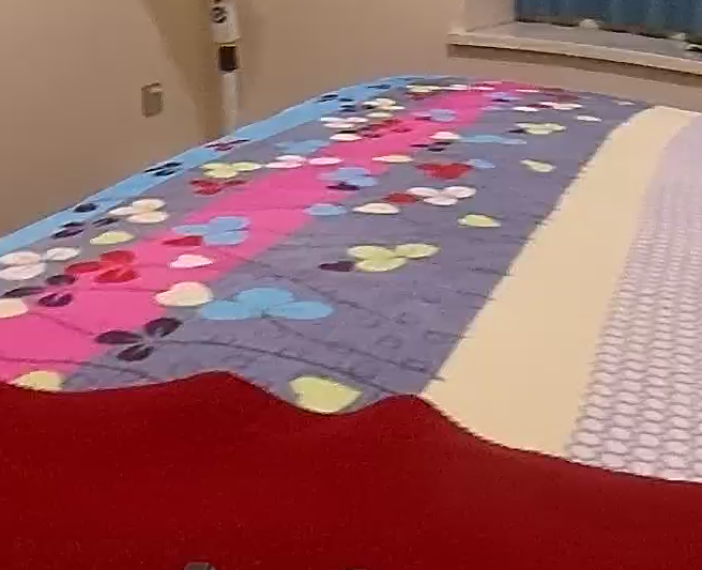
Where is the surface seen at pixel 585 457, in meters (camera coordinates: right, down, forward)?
(0.124, 0.087, 0.402)

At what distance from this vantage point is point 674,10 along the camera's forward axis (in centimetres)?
232.8

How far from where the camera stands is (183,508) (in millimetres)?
321

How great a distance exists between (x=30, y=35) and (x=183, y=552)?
1.69m

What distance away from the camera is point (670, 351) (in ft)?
1.71

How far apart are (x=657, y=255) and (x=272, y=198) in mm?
380

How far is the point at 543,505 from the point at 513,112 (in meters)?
1.03

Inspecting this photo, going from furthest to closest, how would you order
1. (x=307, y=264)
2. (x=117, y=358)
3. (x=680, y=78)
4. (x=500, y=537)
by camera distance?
(x=680, y=78)
(x=307, y=264)
(x=117, y=358)
(x=500, y=537)

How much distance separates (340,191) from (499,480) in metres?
0.54

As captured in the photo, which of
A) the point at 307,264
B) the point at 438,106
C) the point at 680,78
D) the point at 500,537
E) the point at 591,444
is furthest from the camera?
the point at 680,78

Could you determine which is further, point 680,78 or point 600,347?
point 680,78

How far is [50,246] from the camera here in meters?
0.69

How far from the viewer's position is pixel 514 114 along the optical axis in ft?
4.08

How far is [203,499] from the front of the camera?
1.074 feet

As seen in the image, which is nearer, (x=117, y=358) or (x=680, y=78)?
(x=117, y=358)

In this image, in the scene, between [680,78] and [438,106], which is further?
[680,78]

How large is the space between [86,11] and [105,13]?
7.0 cm

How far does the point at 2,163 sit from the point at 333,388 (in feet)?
4.88

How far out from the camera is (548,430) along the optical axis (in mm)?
427

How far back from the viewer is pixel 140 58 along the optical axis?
2072mm

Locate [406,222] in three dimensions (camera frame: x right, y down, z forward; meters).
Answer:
(0.051, -0.058, 0.748)

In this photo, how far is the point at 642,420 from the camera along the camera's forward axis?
0.44 meters

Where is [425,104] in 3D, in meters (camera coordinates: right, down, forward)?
(0.124, -0.299, 1.298)
